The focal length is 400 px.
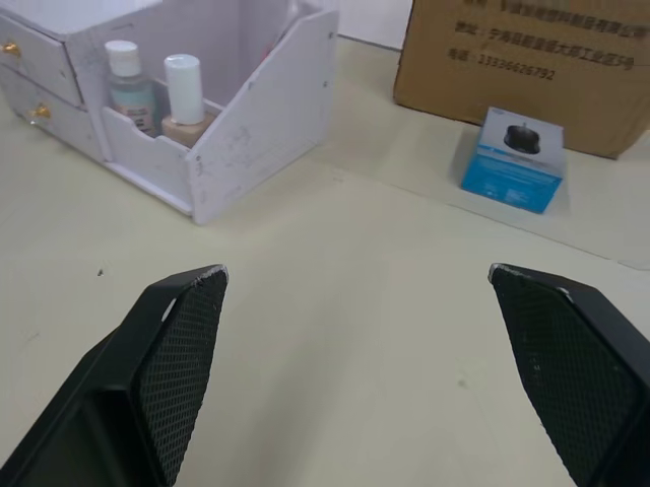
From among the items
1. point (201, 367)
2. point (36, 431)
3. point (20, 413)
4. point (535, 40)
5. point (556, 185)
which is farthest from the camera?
point (535, 40)

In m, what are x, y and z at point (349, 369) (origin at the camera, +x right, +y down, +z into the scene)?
(0.014, 0.080, 0.248)

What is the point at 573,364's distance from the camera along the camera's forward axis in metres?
0.070

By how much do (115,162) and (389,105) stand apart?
13.47 inches

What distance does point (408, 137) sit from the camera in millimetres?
472

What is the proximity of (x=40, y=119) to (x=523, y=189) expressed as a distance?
45.7cm

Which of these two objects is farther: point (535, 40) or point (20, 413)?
point (535, 40)

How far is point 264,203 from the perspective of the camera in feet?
1.156

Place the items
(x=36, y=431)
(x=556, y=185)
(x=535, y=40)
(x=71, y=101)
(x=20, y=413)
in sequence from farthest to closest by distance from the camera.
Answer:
1. (x=535, y=40)
2. (x=556, y=185)
3. (x=71, y=101)
4. (x=20, y=413)
5. (x=36, y=431)

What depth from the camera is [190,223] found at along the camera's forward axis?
32.2 centimetres

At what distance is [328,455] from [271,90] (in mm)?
264

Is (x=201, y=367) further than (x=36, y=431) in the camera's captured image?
Yes

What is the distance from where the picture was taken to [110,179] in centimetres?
34.9

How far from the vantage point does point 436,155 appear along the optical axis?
447 mm

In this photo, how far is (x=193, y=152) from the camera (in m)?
0.282

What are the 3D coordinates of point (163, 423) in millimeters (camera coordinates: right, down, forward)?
(-27, 30, 65)

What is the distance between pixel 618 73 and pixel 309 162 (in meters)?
0.346

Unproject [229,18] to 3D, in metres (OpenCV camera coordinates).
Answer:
(-0.093, -0.211, 0.380)

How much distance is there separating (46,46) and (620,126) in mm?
565

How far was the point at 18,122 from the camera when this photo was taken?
0.398 metres

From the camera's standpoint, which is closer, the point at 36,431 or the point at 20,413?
the point at 36,431

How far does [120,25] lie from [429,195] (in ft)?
0.986

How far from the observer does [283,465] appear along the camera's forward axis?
20.3 cm
